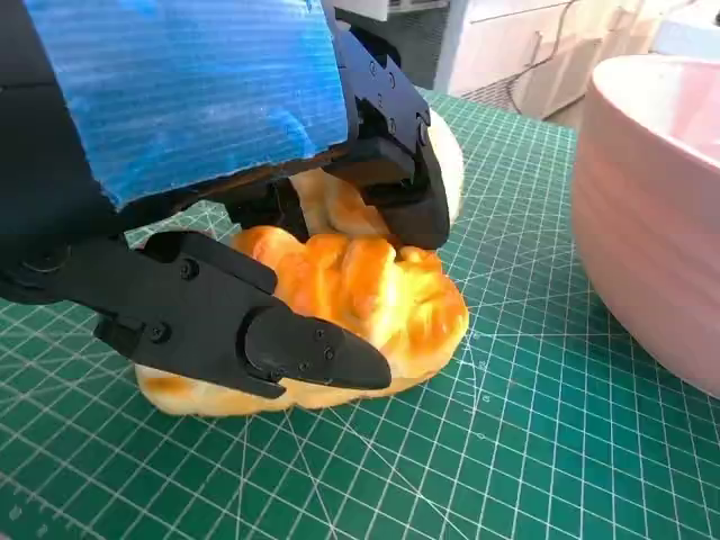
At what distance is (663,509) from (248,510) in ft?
0.42

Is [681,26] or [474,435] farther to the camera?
[681,26]

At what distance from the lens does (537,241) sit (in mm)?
250

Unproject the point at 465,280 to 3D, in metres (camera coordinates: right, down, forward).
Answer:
(0.051, 0.004, 0.213)

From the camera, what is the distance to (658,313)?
0.480ft

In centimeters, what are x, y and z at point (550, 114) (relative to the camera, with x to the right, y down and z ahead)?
(83.4, -68.9, 190.3)

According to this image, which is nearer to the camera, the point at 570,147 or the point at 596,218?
the point at 596,218

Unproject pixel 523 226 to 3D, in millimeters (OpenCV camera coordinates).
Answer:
(97, -27, 260)

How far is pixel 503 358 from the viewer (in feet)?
0.58

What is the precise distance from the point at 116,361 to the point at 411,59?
1.26 metres

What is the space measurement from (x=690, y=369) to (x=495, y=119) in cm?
30.1

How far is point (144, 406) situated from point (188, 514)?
0.127 ft

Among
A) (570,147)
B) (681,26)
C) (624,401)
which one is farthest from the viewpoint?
(681,26)

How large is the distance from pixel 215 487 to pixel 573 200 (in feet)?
0.55

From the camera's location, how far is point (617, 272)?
0.515 feet

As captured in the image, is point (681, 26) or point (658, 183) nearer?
point (658, 183)

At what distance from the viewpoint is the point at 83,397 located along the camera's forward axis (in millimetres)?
140

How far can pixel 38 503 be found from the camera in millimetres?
115

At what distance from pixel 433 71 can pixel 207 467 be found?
1271 millimetres

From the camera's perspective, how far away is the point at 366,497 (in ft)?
0.42

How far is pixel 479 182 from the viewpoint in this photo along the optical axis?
296mm

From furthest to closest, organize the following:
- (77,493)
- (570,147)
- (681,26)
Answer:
(681,26)
(570,147)
(77,493)

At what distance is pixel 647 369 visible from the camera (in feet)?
0.61
